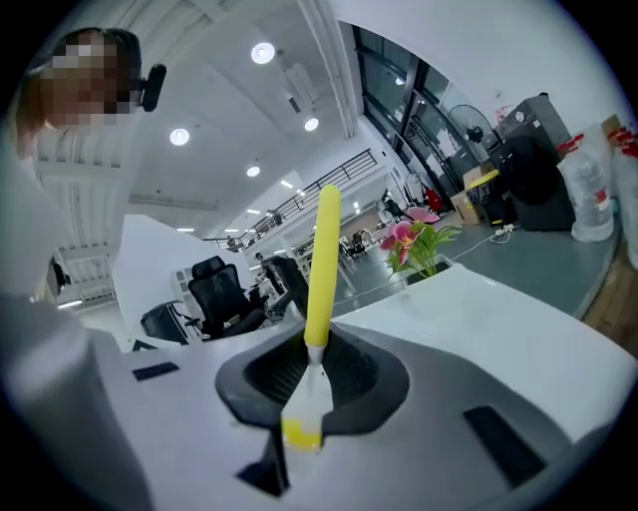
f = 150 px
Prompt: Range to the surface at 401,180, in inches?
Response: 168.5 inches

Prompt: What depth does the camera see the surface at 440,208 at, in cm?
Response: 313.8 centimeters

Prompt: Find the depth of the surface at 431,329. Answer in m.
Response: 0.158 meters

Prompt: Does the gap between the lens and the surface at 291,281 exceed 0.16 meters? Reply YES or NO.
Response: YES

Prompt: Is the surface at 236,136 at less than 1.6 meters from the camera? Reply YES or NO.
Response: NO

